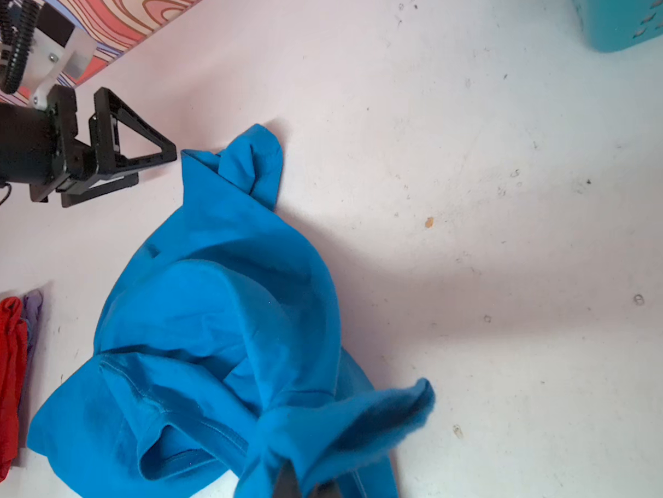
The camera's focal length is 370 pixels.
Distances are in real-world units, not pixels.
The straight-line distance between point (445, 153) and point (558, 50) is 97 millimeters.
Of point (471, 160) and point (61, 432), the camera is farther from point (61, 432).
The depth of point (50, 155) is 278 millimeters.
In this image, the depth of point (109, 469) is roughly 303 millimeters.
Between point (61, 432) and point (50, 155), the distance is 268 millimeters.
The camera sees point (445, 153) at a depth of 296 millimeters.
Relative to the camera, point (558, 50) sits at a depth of 282 millimeters.
